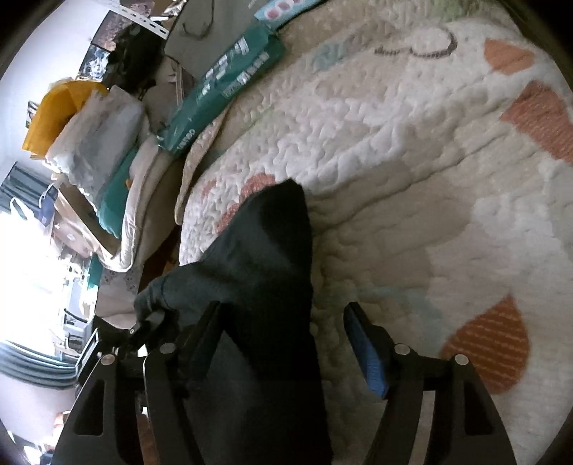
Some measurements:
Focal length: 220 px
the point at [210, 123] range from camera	35.3 cm
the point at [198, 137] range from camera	37.1 cm
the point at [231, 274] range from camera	13.5 cm
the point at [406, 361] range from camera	6.5 cm
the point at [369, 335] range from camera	8.3 cm
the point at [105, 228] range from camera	50.7 cm
